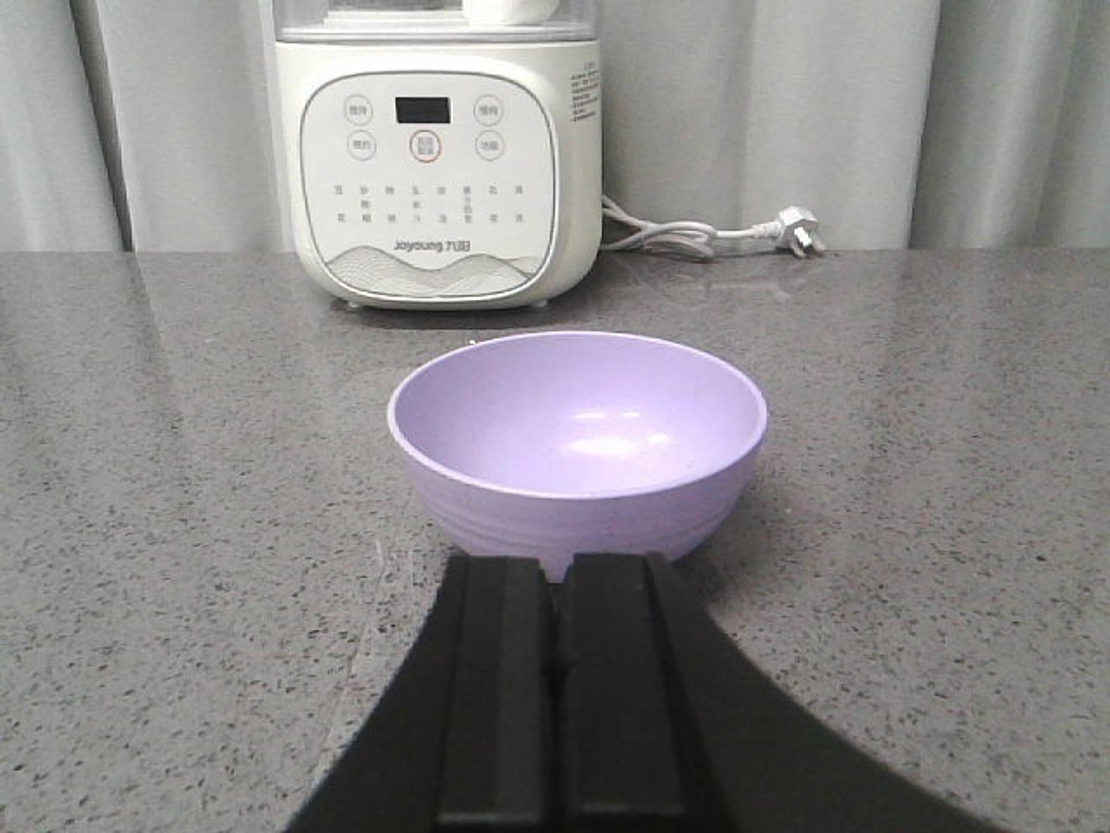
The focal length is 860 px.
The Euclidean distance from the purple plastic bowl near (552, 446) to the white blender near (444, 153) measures 22 cm.
